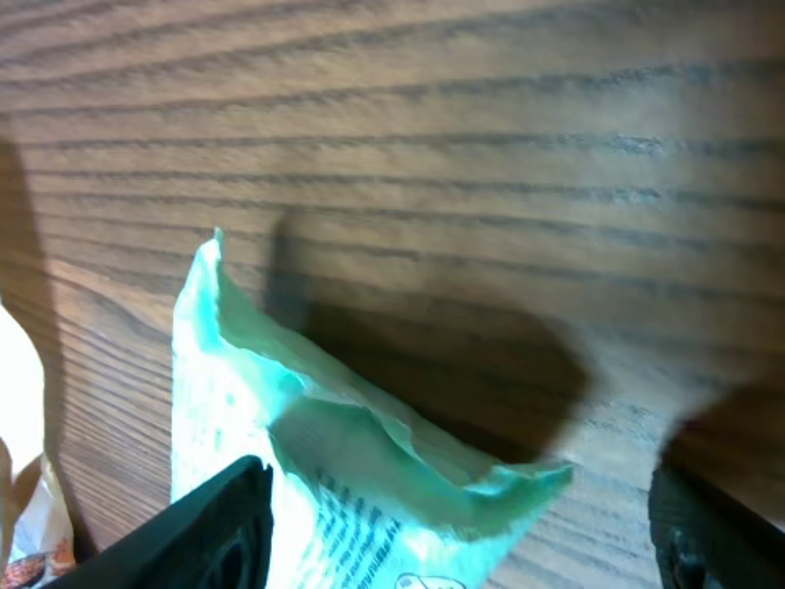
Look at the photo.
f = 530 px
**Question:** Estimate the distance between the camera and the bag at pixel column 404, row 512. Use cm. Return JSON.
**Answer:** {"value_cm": 8.5}

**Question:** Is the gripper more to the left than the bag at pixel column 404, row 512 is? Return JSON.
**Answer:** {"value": false}

